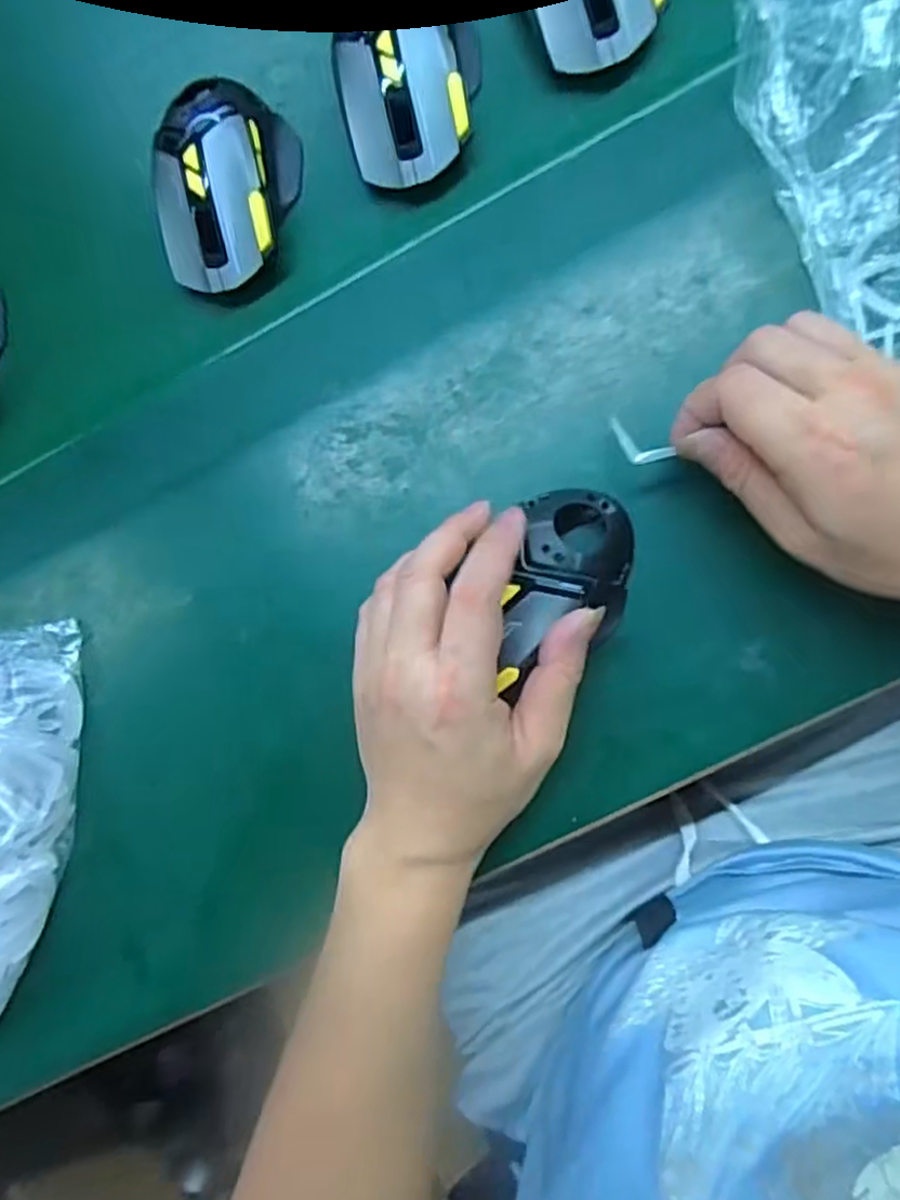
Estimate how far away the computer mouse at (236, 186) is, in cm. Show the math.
Endpoints: (224, 77), (224, 296)
Physical size ≈ 11.4 cm
Size in the image = 296 − 77 = 219 px
Focal length ≈ 740 px
Depth = focal length × physical size ÷ size in the image = 740 × 11.4 ÷ 219 = 38.5 cm
